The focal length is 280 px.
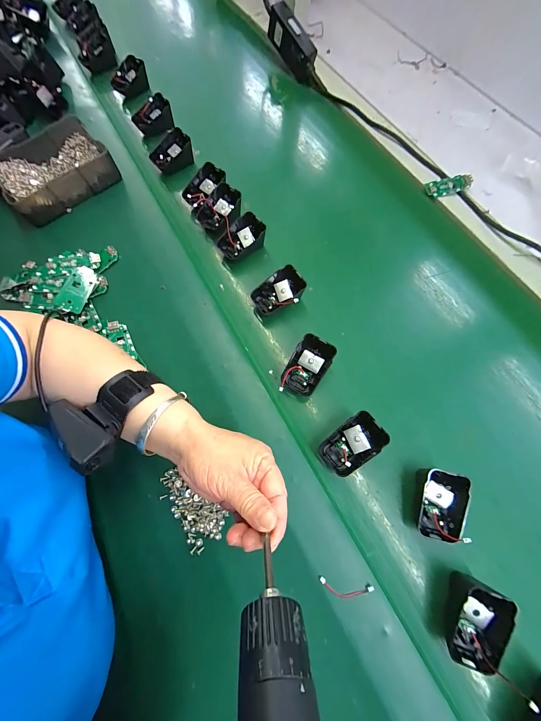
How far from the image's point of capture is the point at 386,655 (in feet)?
0.839

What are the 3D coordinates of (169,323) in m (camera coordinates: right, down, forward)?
(-0.137, -0.049, 0.372)

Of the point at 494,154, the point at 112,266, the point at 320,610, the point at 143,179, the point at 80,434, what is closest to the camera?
the point at 80,434

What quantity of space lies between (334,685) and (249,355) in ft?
1.092

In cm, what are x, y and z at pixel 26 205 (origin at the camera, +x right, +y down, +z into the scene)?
(-35.0, -22.2, 39.6)

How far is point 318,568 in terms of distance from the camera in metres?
0.279

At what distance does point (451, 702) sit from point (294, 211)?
2.725 feet

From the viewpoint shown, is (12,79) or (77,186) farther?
(12,79)

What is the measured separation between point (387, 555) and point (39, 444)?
1.148 ft

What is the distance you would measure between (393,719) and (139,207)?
681 mm

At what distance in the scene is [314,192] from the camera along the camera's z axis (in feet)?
2.096

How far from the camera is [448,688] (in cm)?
25.5

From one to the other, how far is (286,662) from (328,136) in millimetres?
748

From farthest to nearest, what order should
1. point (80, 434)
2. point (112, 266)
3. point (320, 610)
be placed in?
point (112, 266) > point (320, 610) > point (80, 434)

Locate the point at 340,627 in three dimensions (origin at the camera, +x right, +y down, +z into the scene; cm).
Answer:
(6.7, 25.3, 26.3)

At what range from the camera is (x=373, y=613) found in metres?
0.267

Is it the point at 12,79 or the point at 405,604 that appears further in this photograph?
the point at 12,79

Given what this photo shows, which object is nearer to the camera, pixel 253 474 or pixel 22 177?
pixel 253 474

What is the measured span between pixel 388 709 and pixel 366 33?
1.107 metres

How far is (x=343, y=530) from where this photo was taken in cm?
29.6

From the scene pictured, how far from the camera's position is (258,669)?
122 millimetres

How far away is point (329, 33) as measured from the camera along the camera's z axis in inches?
25.26

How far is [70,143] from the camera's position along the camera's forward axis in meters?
0.451
